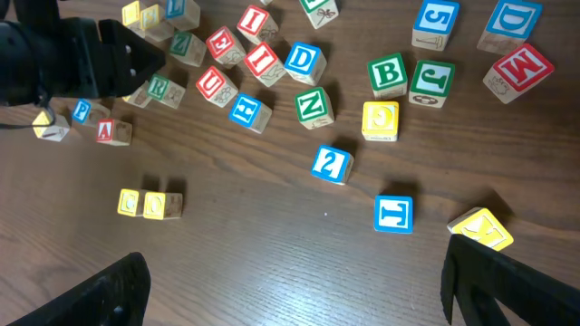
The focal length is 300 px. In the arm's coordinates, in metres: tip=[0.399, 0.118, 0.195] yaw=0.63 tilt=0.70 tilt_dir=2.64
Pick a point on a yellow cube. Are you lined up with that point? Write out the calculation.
Yellow cube: pixel (379, 111)
Going straight down, the gripper lands at: (359, 237)
Gap right in the picture ~ 0.026 m
Gap up in the picture ~ 0.110 m
Picture right, in the arm's axes = (cos(yaw), sin(yaw)) = (cos(0.63), sin(0.63)) = (0.808, 0.589)
Picture up, in the arm's axes = (-sin(yaw), cos(yaw)) = (-0.589, 0.808)
Move = gap right * picture right + gap up * picture up = 0.026 * (0.808, 0.589) + 0.110 * (-0.589, 0.808) = (-0.044, 0.104) m
Goal = tip + move = (0.399, 0.118) + (-0.044, 0.104) = (0.355, 0.222) m
Length of the move = sqrt((-0.044)**2 + 0.104**2) = 0.113 m
Lined up (within 0.02 m)? 0.113 >= 0.02, so no
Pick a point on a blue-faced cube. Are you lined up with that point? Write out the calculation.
Blue-faced cube: pixel (333, 159)
Going straight down, the gripper lands at: (359, 237)
Gap right in the picture ~ -0.017 m
Gap up in the picture ~ 0.070 m
Picture right, in the arm's axes = (cos(yaw), sin(yaw)) = (cos(0.63), sin(0.63)) = (0.808, 0.589)
Picture up, in the arm's axes = (-sin(yaw), cos(yaw)) = (-0.589, 0.808)
Move = gap right * picture right + gap up * picture up = -0.017 * (0.808, 0.589) + 0.070 * (-0.589, 0.808) = (-0.055, 0.047) m
Goal = tip + move = (0.399, 0.118) + (-0.055, 0.047) = (0.344, 0.165) m
Length of the move = sqrt((-0.055)**2 + 0.047**2) = 0.072 m
Lined up (within 0.02 m)? 0.072 >= 0.02, so no
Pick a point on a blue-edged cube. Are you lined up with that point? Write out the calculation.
Blue-edged cube: pixel (393, 206)
Going straight down, the gripper lands at: (359, 237)
Gap right in the picture ~ 0.033 m
Gap up in the picture ~ 0.027 m
Picture right, in the arm's axes = (cos(yaw), sin(yaw)) = (cos(0.63), sin(0.63)) = (0.808, 0.589)
Picture up, in the arm's axes = (-sin(yaw), cos(yaw)) = (-0.589, 0.808)
Move = gap right * picture right + gap up * picture up = 0.033 * (0.808, 0.589) + 0.027 * (-0.589, 0.808) = (0.011, 0.041) m
Goal = tip + move = (0.399, 0.118) + (0.011, 0.041) = (0.410, 0.159) m
Length of the move = sqrt(0.011**2 + 0.041**2) = 0.042 m
Lined up (within 0.02 m)? 0.042 >= 0.02, so no
